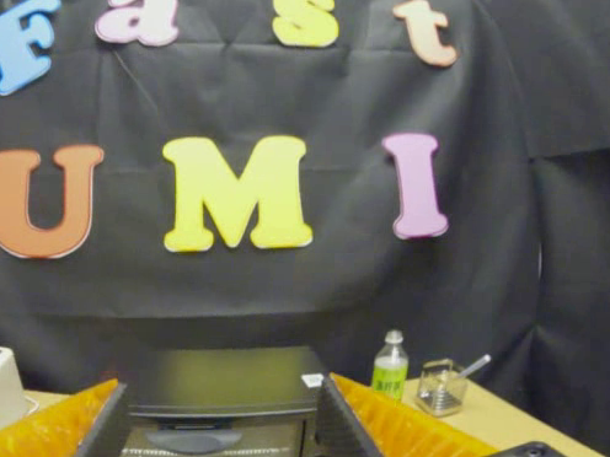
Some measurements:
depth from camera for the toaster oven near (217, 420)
381 millimetres
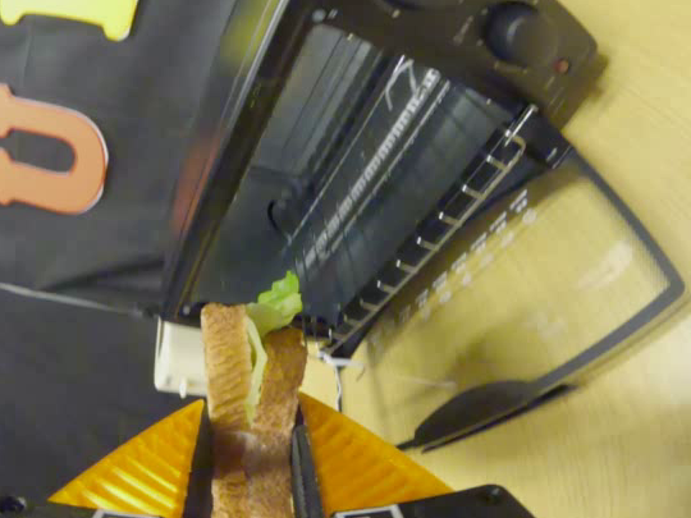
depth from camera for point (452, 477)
260 millimetres
